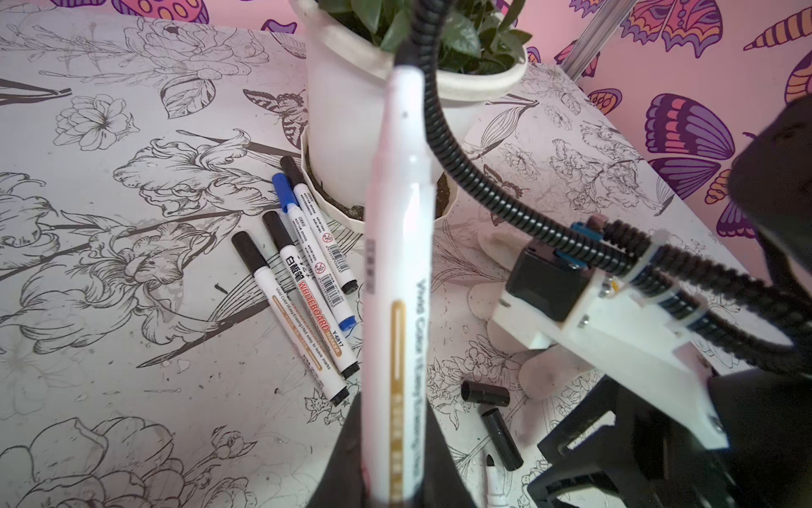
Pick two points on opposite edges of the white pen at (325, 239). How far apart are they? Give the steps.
Actual span ~ 13.7 cm
Edges: (283, 156), (352, 292)
Apparent span = sqrt((352 - 283)**2 + (292 - 156)**2) = 153 px
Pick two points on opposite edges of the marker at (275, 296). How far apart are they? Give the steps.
Actual span ~ 13.8 cm
Edges: (235, 233), (342, 400)
Apparent span = sqrt((342 - 235)**2 + (400 - 233)**2) = 198 px
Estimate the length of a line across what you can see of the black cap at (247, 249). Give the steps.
Actual span ~ 3.3 cm
Edges: (236, 232), (259, 268)
Apparent span = sqrt((259 - 236)**2 + (268 - 232)**2) = 43 px
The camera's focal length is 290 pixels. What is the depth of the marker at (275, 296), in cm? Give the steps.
Distance from the camera = focal length * actual span / apparent span = 290 * 13.8 / 198 = 20.2 cm
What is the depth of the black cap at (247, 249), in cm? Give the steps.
Distance from the camera = focal length * actual span / apparent span = 290 * 3.3 / 43 = 22.3 cm
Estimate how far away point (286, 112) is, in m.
0.313
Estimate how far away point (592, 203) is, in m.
0.390
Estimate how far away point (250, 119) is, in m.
0.294
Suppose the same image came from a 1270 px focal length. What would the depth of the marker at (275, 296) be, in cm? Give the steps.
Distance from the camera = focal length * actual span / apparent span = 1270 * 13.8 / 198 = 88.5 cm
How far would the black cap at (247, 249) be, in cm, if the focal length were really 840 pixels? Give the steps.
Distance from the camera = focal length * actual span / apparent span = 840 * 3.3 / 43 = 64.5 cm
